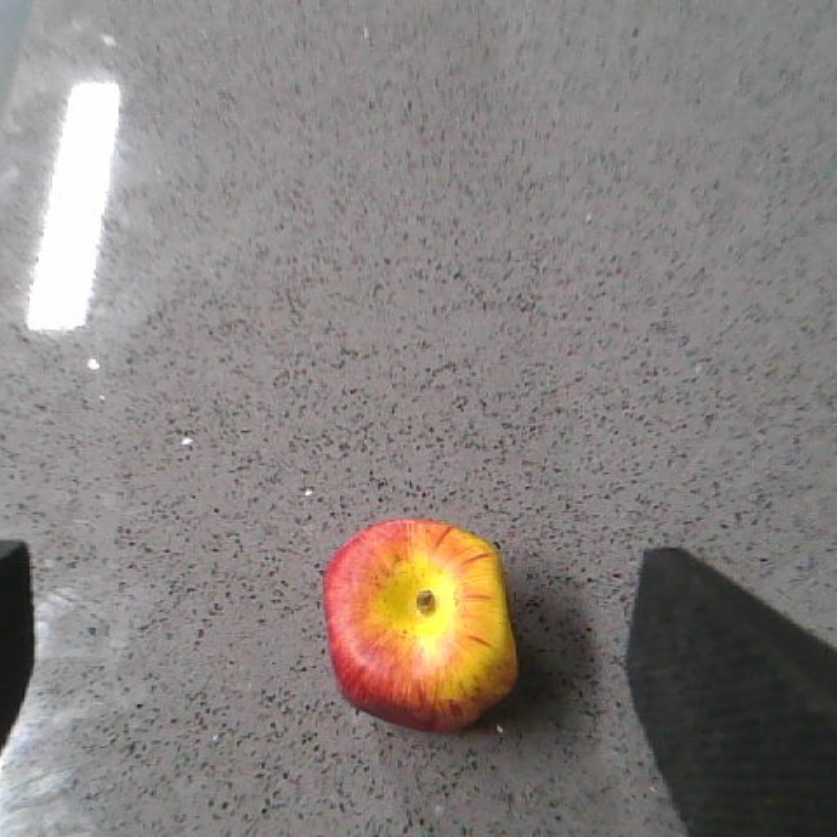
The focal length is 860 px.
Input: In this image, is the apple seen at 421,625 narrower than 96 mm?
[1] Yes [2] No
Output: 1
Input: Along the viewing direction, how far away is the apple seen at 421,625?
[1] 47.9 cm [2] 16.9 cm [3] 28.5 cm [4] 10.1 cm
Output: 3
